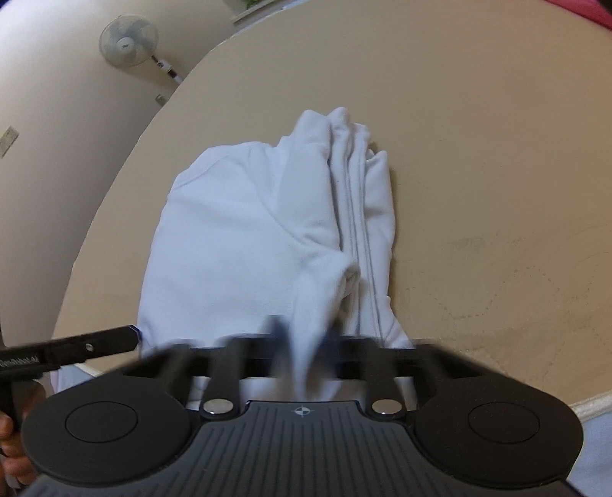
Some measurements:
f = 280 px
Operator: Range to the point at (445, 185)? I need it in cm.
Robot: ~21.6 cm
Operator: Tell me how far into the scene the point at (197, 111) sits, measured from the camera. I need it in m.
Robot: ~0.628 m
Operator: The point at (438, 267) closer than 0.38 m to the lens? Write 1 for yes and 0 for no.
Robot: 1
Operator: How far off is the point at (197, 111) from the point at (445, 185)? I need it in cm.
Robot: ~65.6 cm
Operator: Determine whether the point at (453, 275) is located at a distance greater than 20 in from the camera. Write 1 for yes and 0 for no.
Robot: 0
